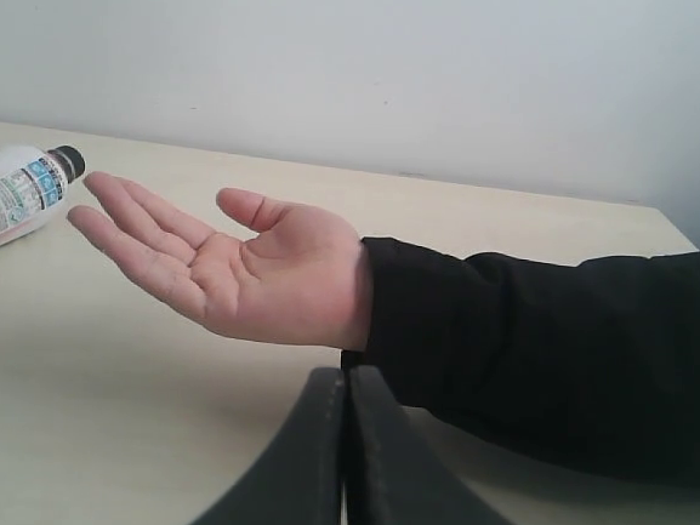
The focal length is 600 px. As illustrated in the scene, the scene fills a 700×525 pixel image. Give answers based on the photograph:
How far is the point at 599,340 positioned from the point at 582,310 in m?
0.013

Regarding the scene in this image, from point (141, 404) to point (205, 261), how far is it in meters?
0.094

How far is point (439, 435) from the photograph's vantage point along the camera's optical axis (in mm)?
316

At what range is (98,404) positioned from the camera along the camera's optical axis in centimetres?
30.5

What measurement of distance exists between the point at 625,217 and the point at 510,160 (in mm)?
131

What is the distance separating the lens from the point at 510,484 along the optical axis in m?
0.299

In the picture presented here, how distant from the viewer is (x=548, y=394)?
0.828 ft

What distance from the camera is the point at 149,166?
1.793ft

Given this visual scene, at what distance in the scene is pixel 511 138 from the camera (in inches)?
24.52

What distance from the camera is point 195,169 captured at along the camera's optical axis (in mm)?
557

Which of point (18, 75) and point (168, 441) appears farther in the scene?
point (18, 75)

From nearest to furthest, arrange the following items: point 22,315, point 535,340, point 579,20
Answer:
point 535,340
point 22,315
point 579,20

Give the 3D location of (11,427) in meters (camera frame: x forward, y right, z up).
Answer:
(0.286, -0.160, -0.078)

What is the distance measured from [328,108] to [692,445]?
0.445m

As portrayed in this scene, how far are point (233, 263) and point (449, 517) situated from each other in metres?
0.212

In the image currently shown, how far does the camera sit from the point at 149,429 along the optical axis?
0.298 metres

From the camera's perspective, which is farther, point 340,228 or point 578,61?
point 578,61

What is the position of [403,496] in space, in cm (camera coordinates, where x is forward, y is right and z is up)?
(7.4, 0.6, -2.9)

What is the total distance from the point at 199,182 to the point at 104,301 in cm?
19.2

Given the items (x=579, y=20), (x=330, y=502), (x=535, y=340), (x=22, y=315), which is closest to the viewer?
(x=330, y=502)

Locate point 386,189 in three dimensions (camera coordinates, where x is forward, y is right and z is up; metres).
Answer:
(0.586, 0.036, 0.072)

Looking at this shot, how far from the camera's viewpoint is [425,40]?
555 millimetres
